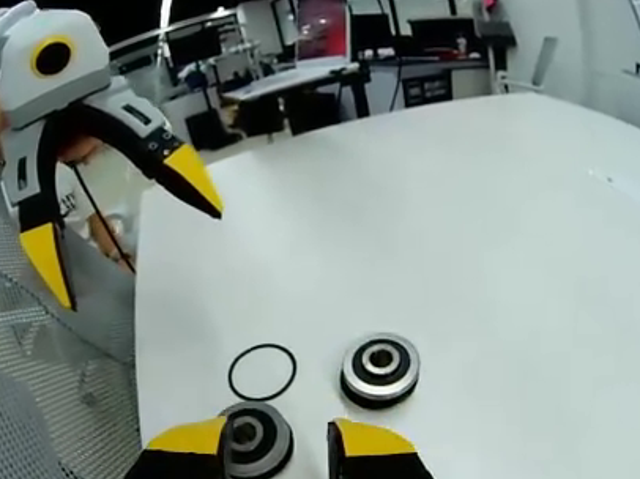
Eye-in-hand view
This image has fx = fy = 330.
Seen from the camera, the surface at column 57, row 57 lies at a depth of 12.3 cm.
In camera coordinates, the surface at column 341, row 256 has a depth of 27.5 cm.
In this image, the depth of the surface at column 13, row 107 is roughly 11.8 cm.
Seen from the camera, of the surface at column 353, row 311 and the surface at column 62, row 37 the further one is the surface at column 353, row 311.
From the lens, the surface at column 560, row 339 is about 16.8 cm away.
The camera sees the surface at column 174, row 169 at a depth of 16.8 cm.
